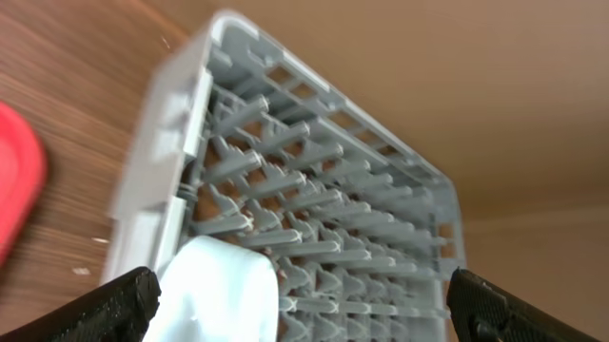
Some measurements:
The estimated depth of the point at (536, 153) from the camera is 43.9 centimetres.
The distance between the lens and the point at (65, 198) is 22.5 centimetres.
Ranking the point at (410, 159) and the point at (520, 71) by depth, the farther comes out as the point at (410, 159).
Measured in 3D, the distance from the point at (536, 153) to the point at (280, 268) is 39.6 centimetres.
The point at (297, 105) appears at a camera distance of 35.2 centimetres.
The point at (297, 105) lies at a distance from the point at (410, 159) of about 21.0 centimetres.
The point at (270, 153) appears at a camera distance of 34.2 centimetres.
